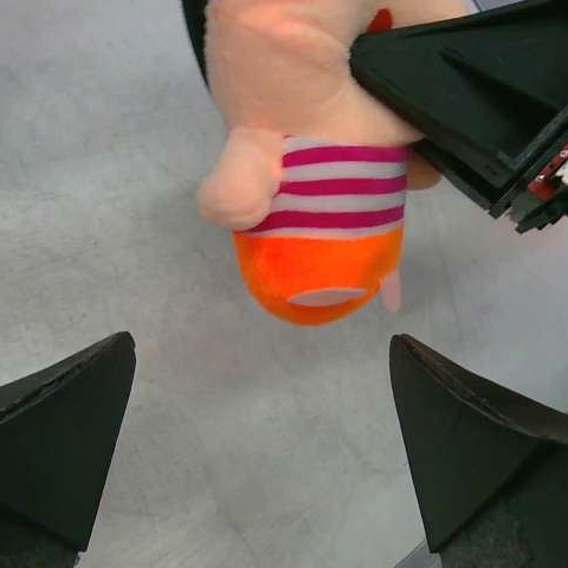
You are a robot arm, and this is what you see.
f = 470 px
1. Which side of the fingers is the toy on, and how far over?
right 1.4 centimetres
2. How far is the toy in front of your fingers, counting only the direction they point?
5.5 centimetres
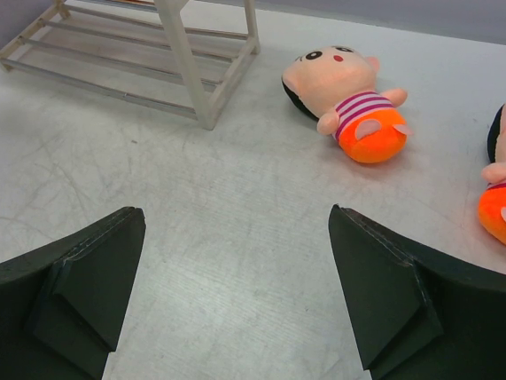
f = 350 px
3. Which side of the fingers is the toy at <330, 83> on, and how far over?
right 11.4 centimetres
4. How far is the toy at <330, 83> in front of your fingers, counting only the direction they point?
26.1 centimetres
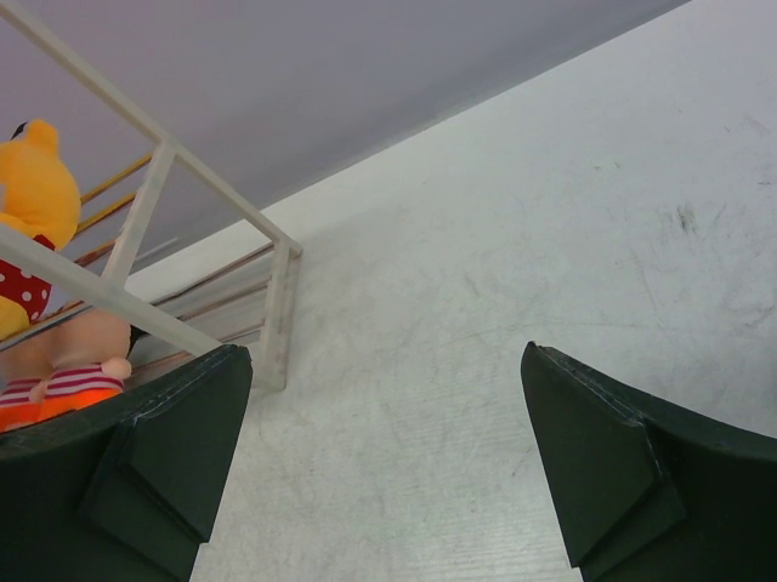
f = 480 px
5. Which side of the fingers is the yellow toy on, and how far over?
left 29.0 centimetres
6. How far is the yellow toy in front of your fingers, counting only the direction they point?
23.9 centimetres
